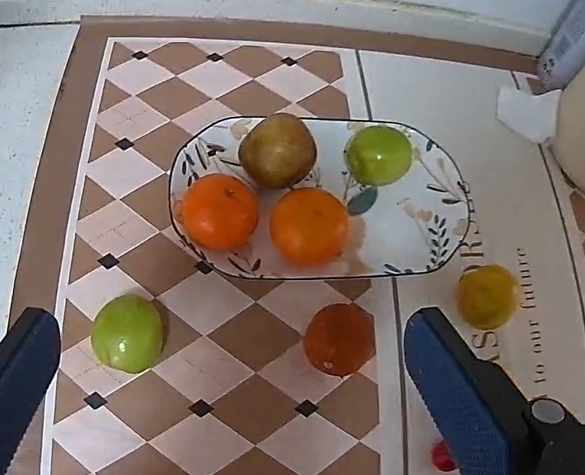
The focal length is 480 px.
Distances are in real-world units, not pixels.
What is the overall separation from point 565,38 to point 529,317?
1.190ft

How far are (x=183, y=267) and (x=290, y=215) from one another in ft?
0.34

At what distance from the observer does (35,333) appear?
0.312 ft

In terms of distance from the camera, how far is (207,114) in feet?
1.53

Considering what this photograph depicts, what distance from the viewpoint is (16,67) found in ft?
1.48

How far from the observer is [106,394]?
348mm

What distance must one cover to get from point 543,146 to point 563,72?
4.41 inches

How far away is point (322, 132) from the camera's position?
17.88 inches

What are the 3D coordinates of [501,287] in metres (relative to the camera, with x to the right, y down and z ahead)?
(0.179, 0.046, 0.384)

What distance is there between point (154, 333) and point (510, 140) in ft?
1.46

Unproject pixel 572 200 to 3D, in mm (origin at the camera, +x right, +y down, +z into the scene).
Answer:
(340, -33, 507)

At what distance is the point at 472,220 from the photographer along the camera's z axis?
47.0 cm

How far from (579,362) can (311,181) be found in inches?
13.50

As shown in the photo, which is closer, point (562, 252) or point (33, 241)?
point (33, 241)

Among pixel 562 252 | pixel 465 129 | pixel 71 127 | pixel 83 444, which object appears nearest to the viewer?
pixel 83 444

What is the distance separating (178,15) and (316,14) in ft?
0.54

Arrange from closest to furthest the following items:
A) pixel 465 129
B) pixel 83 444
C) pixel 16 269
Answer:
pixel 83 444 < pixel 16 269 < pixel 465 129

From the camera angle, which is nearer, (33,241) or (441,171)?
(33,241)

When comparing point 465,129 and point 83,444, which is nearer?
point 83,444

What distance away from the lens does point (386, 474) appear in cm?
36.1

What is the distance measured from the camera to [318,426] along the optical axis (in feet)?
1.21

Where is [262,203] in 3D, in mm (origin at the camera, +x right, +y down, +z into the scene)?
(-27, -31, 428)

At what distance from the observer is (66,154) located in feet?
1.38
